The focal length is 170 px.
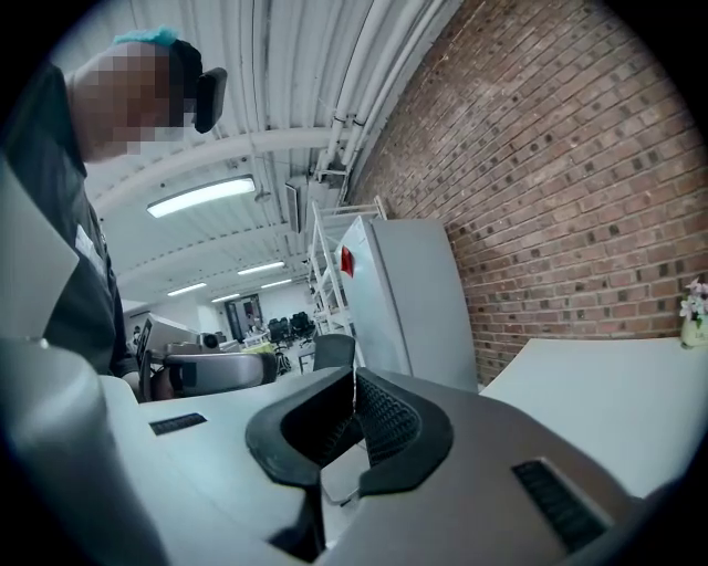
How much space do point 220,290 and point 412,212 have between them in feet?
14.45

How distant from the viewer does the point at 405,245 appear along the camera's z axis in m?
0.78

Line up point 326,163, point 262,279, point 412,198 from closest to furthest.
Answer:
point 412,198, point 326,163, point 262,279

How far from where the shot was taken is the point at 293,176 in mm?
1882

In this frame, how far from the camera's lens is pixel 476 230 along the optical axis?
773 mm

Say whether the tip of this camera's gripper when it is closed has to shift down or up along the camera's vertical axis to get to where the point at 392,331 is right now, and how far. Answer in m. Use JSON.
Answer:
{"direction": "down", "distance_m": 0.151}

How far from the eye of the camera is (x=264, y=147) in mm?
1172

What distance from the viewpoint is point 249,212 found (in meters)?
2.22

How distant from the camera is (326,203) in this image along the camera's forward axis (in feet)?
7.29

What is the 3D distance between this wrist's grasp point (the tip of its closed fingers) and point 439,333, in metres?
0.82

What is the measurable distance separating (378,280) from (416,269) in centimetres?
22.1

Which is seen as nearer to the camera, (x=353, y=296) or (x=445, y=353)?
(x=445, y=353)

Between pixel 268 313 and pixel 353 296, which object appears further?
pixel 268 313

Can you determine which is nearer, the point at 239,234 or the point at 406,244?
the point at 406,244

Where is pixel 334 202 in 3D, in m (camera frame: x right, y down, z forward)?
(-0.293, -1.162, 2.254)

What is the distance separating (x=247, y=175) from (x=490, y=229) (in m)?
1.93

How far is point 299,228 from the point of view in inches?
109.04

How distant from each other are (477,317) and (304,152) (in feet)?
7.46

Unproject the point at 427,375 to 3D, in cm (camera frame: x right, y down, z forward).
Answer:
(35.5, 45.0, 72.2)

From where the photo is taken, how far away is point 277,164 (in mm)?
1605

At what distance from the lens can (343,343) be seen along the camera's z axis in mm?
929

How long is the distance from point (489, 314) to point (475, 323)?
0.13 metres

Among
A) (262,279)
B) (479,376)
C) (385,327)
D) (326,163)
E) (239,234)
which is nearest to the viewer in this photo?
(385,327)

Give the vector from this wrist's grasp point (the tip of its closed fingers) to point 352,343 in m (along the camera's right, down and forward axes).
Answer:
(-0.008, 0.270, 0.767)

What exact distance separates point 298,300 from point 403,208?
11.618ft

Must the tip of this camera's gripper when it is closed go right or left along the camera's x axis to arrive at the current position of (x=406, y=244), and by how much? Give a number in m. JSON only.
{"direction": "right", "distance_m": 0.257}

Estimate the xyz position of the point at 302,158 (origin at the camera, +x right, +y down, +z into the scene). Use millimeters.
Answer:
(-622, -1484, 1663)
